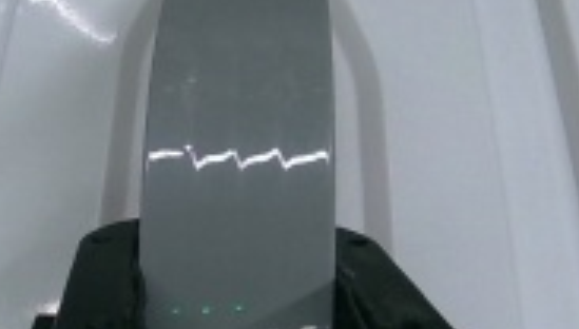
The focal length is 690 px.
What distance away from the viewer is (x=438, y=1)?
166 millimetres

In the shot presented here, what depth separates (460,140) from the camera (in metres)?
0.145

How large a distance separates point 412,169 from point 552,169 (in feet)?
0.089

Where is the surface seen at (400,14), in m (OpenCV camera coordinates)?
(0.023, -0.032, 0.162)

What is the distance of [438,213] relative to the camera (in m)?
0.134

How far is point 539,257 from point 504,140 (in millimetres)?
27

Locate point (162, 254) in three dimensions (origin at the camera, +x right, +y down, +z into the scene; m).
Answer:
(-0.015, 0.011, 0.080)

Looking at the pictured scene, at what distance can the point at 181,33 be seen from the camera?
0.299 ft

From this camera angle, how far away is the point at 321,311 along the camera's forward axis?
8.3 cm

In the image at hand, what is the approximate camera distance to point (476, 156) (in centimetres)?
14.4

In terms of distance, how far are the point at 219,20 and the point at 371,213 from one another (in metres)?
0.052

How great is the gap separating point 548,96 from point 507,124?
13 mm

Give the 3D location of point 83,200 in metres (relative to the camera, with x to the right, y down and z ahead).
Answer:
(-0.036, 0.006, 0.116)

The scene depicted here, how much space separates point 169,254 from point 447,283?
6.2cm

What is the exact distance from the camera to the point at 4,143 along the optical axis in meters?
0.117

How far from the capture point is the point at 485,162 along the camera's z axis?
143 millimetres

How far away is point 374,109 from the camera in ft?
0.476

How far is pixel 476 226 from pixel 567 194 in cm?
2.0
